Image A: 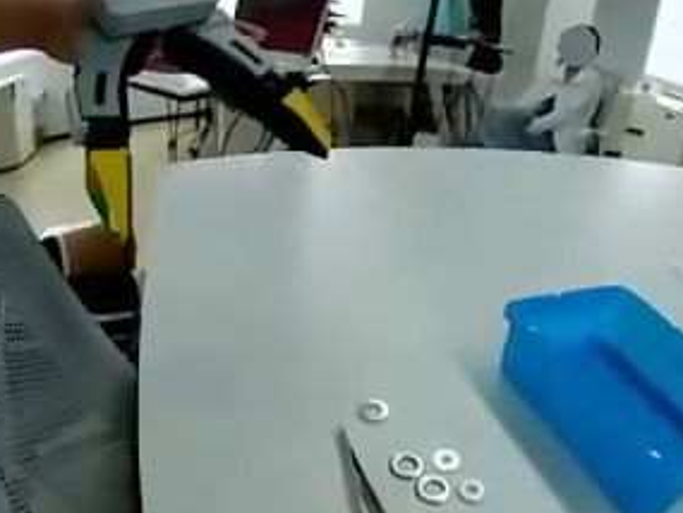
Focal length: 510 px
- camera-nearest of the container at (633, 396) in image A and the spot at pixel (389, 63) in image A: The container at (633, 396) in image A
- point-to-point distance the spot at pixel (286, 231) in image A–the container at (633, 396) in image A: 37.4 centimeters
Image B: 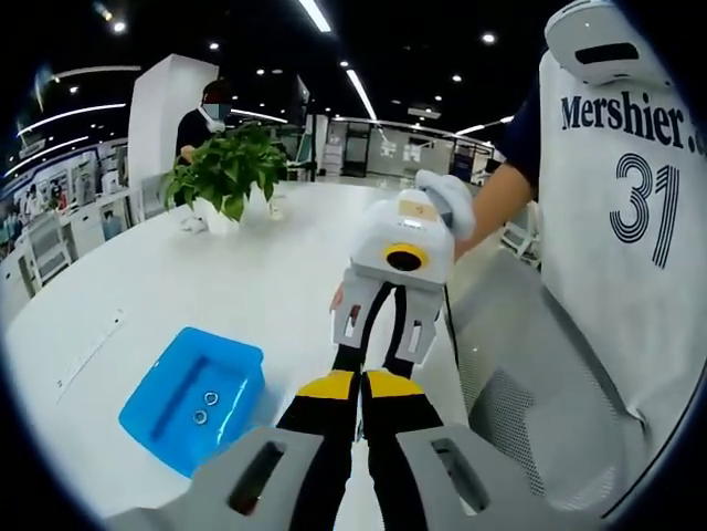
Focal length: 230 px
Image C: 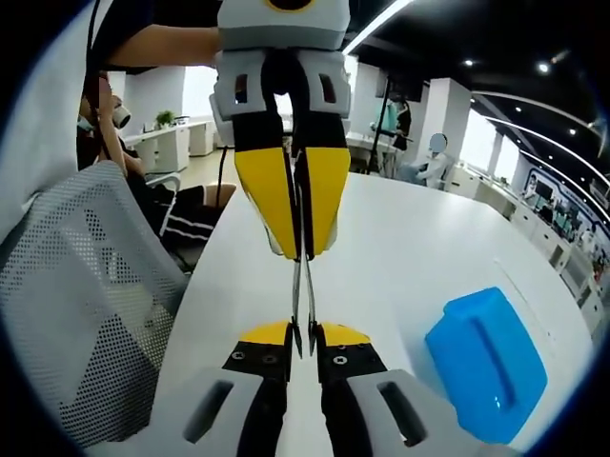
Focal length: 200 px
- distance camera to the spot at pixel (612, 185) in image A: 80.1 centimeters
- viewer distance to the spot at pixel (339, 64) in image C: 9.3 centimeters
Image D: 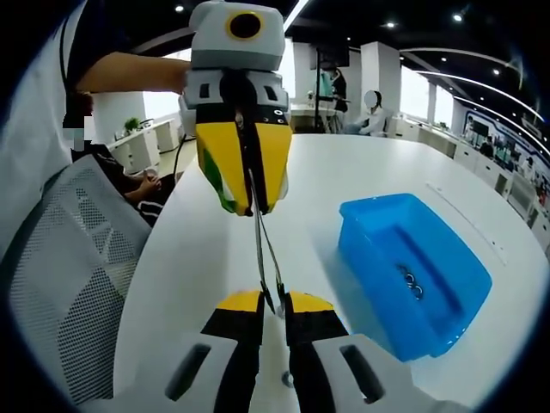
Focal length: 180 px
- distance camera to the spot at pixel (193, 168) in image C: 282.9 centimeters
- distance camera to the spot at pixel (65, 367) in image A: 28.7 centimeters
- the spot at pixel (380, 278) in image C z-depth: 24.0 centimeters
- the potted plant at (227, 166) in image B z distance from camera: 48.5 centimeters
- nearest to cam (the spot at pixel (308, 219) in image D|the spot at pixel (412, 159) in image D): The spot at pixel (308, 219) in image D
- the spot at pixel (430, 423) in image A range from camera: 29.6 centimeters
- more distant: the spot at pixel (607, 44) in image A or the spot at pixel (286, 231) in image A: The spot at pixel (607, 44) in image A
